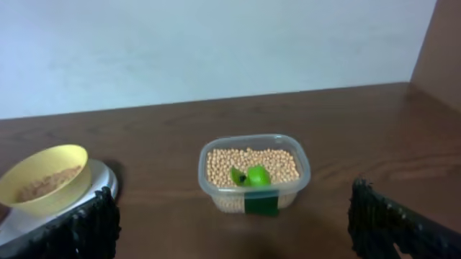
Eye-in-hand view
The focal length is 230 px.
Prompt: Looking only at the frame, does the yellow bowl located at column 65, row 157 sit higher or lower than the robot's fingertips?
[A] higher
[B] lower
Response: A

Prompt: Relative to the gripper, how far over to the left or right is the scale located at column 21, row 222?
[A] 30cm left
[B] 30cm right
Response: A

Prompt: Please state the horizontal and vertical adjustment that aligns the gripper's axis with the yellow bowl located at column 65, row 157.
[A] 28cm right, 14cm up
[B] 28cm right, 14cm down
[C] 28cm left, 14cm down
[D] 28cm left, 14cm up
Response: C

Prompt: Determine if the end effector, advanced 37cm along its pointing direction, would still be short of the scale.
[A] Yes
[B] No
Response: B

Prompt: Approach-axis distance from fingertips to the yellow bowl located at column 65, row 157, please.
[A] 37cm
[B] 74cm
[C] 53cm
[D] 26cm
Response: D

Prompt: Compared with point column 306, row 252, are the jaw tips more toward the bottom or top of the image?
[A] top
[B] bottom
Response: A

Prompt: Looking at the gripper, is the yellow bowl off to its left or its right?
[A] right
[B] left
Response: B

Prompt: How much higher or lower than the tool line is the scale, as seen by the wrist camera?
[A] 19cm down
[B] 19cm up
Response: A

